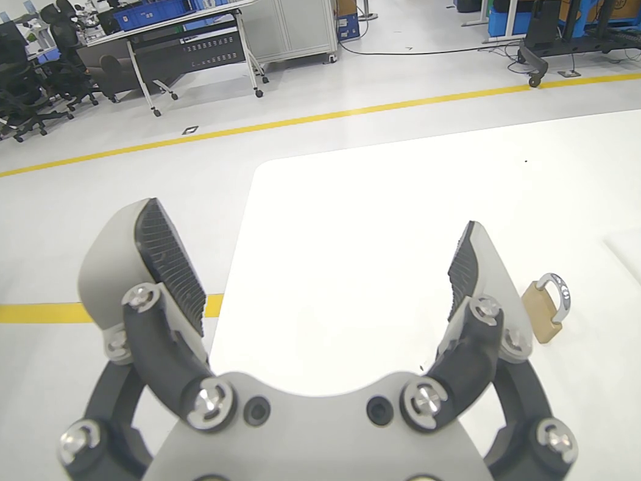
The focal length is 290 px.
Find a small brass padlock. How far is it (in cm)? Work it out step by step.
Pixel: (546, 309)
Opposite edges: (539, 279), (559, 332)
Size in the image = √((559 − 539)² + (332 − 279)²) = 57 px
Actual size ≈ 4.7 cm
Distance from the camera = focal length × actual size ÷ size in the image = 290 × 4.7 ÷ 57 = 23.9 cm
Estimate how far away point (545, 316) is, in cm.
24.4
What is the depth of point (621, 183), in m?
0.35
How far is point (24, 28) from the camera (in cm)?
309.8
